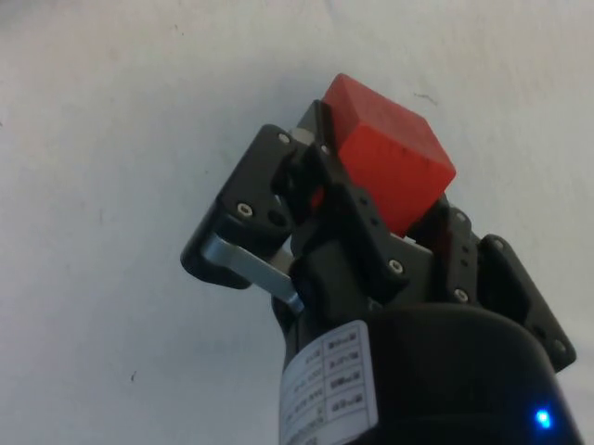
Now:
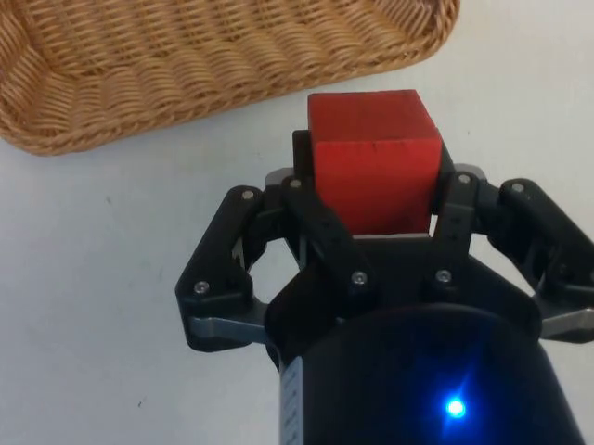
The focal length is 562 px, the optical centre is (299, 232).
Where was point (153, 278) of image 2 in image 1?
[94, 223]
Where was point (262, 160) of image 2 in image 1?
[185, 36]
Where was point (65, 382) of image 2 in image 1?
[37, 357]
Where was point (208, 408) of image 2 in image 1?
[216, 379]
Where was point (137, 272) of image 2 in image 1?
[71, 216]
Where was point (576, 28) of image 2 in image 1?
out of view
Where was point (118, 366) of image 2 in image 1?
[91, 336]
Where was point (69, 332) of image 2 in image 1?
[18, 298]
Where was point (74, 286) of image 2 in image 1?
[2, 242]
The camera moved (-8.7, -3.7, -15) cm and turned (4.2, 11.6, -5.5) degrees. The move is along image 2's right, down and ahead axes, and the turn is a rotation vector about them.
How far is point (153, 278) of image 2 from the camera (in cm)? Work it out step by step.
Match in image 1: (94, 223)
Lens distortion: small
With the camera's turn undone = (94, 223) rotated by (-4.2, -11.6, 5.5) degrees = (-47, 238)
Shift in x = -47 - 153 = -200 px
Pixels from centre = -47 - 299 = -346 px
Depth = (focal length * move right - pixels from centre * move ahead) / shift = (562 * (-8.7) - (-346) * (-15)) / (-200) = (-4889.4 - 5190) / (-200) = -10079.4 / (-200) = 50.4 cm
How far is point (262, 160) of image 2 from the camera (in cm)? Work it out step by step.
Match in image 1: (185, 36)
Lens distortion: small
With the camera's turn undone = (185, 36) rotated by (-4.2, -11.6, 5.5) degrees = (83, 55)
Shift in x = 83 - 262 = -179 px
Pixels from centre = 83 - 299 = -216 px
Depth = (focal length * move right - pixels from centre * move ahead) / shift = (562 * (-8.7) - (-216) * (-15)) / (-179) = (-4889.4 - 3240) / (-179) = -8129.4 / (-179) = 45.4 cm
